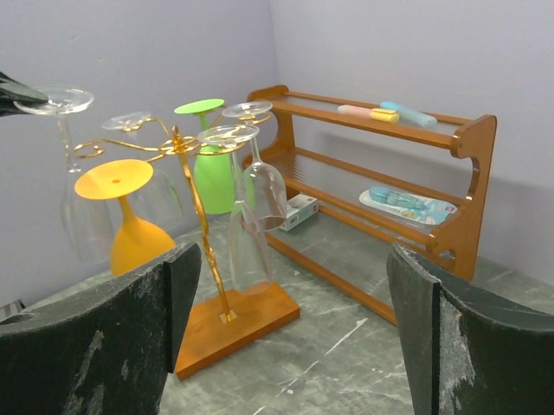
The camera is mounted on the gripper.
What's the camera depth reading for the point at (133, 225), in centimeters? -> 42.3 centimeters
Could you tell me how far apart the point at (63, 252) and the point at (120, 354) really are, in centimeters? -> 81.6 centimeters
Which is farther out, the point at (246, 124) or the point at (138, 313)? -> the point at (246, 124)
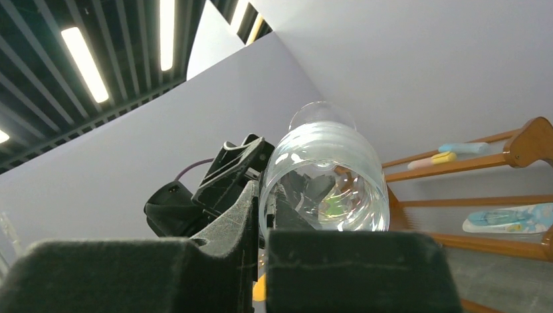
What's the camera depth reading for the point at (100, 161), in centimeters? -> 86.9 centimeters
Could you tell me how far apart the point at (540, 50) and the point at (182, 107) really are, in centimeters? -> 88.8 centimeters
Which is farther out, the point at (140, 202) or the point at (329, 193)? -> the point at (140, 202)
